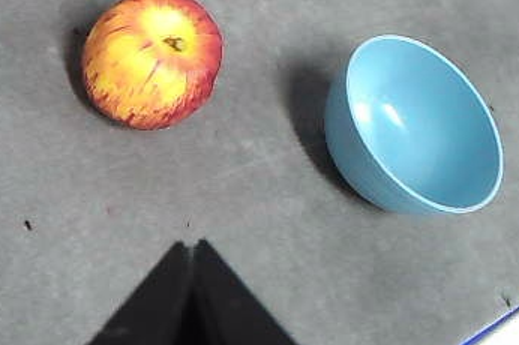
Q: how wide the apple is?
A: 7.9 centimetres.
